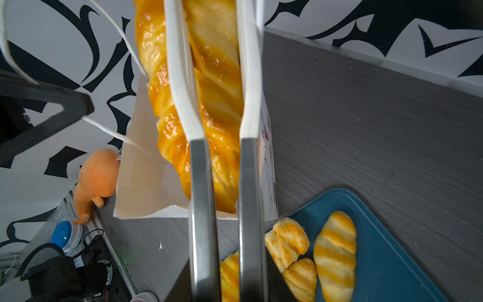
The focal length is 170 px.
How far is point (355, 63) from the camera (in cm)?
38.2
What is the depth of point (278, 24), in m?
0.489
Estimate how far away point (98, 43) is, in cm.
44.1
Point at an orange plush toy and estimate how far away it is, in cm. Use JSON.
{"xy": [99, 170], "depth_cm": 42.9}
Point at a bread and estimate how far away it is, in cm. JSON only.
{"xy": [336, 246], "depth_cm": 26.6}
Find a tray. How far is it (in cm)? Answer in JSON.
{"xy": [391, 278], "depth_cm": 25.9}
